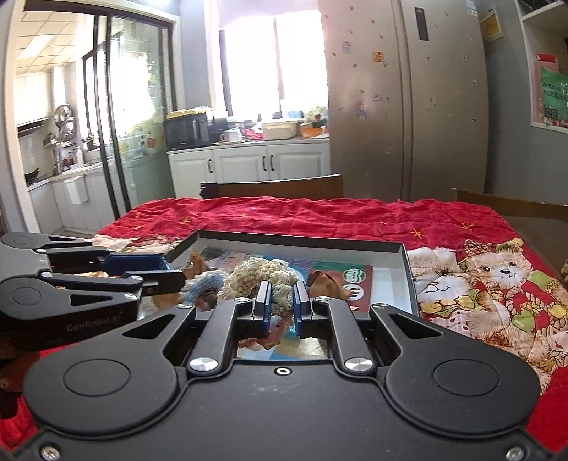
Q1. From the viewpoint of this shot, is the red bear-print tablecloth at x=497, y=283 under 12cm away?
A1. No

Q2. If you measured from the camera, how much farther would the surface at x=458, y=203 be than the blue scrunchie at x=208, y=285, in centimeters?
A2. Subtracting the depth of the blue scrunchie at x=208, y=285 from that of the surface at x=458, y=203 gives 24cm.

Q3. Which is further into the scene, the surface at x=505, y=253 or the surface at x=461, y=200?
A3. Checking the surface at x=505, y=253 against the surface at x=461, y=200, the farther from the camera turns out to be the surface at x=461, y=200.

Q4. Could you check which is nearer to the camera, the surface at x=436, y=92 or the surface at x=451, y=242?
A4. Between the surface at x=451, y=242 and the surface at x=436, y=92, the nearer to the camera turns out to be the surface at x=451, y=242.

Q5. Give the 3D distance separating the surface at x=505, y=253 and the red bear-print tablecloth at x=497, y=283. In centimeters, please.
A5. The Euclidean distance from the surface at x=505, y=253 to the red bear-print tablecloth at x=497, y=283 measures 10cm.

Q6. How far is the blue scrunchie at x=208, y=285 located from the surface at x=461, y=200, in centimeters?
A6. The straight-line distance between the blue scrunchie at x=208, y=285 and the surface at x=461, y=200 is 63cm.

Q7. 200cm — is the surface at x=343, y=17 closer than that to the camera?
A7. Yes

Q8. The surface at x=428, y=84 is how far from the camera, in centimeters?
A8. The surface at x=428, y=84 sits 105cm from the camera.

